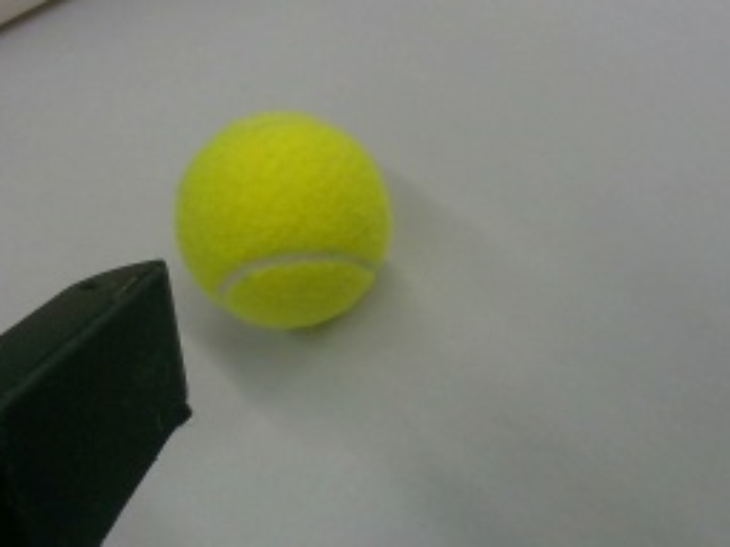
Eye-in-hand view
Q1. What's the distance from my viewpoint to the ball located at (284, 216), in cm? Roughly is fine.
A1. Roughly 17 cm from the viewpoint.

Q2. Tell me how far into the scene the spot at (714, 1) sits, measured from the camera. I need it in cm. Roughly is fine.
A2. Somewhere near 30 cm.

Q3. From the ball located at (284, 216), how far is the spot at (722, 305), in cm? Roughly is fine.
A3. The distance is about 15 cm.

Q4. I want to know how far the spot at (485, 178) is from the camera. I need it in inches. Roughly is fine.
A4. I'd say 10 in.

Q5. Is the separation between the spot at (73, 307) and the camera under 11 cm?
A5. Yes

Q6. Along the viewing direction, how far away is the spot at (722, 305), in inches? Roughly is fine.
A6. The depth is 8 in.

